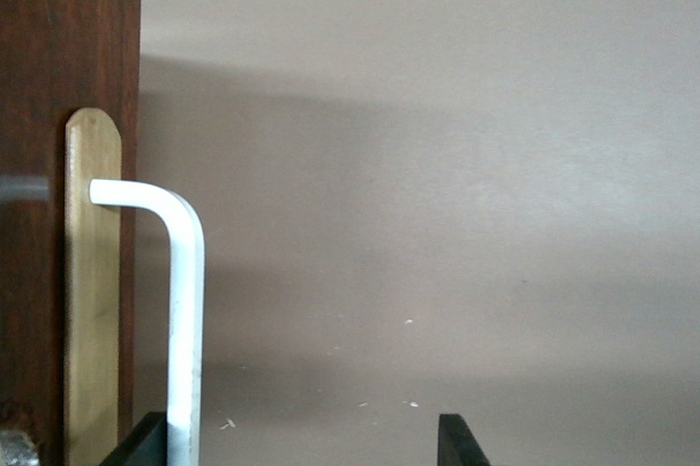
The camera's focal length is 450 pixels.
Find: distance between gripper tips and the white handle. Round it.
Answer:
9 centimeters.
